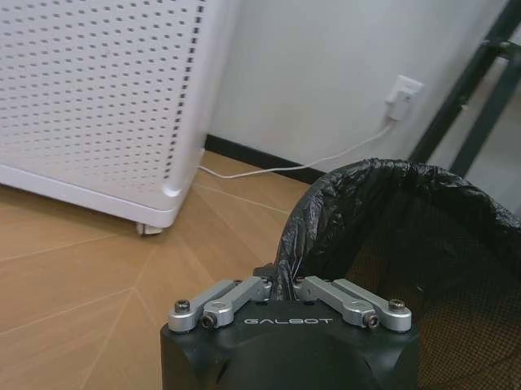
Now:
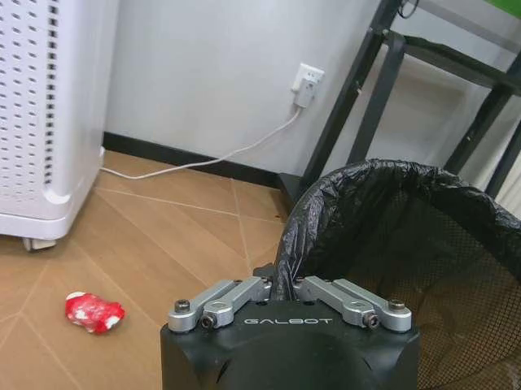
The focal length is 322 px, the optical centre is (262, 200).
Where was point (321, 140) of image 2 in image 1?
[413, 155]
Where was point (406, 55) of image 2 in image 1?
out of view
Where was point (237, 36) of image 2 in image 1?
[337, 47]
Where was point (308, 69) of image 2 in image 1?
[407, 81]
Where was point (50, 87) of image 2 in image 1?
[181, 96]
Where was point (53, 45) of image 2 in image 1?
[188, 61]
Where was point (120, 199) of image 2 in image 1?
[213, 196]
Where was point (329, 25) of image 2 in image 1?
[435, 36]
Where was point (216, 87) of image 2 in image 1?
[310, 96]
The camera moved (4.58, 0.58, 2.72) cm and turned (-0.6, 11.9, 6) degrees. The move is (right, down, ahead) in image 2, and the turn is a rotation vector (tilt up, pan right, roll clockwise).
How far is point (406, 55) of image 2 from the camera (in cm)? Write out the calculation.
Same point in image 1: out of view, so can't triangulate
Depth ~ 101.7 cm
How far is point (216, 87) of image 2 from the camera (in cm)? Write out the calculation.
Same point in image 1: (310, 96)
Lens distortion: small
Without the rotation = (310, 96) rotated by (0.6, -11.9, -6) degrees = (232, 92)
Disparity in x = 232 - 216 = 16 px
Pixels from centre = 232 - 262 = -30 px
Depth = (focal length * move right - pixels from centre * move ahead) / disparity = (322 * 4.58 - (-30) * 2.72) / 16 = (1474.76 - (-81.6)) / 16 = 1556.36 / 16 = 97.3 cm
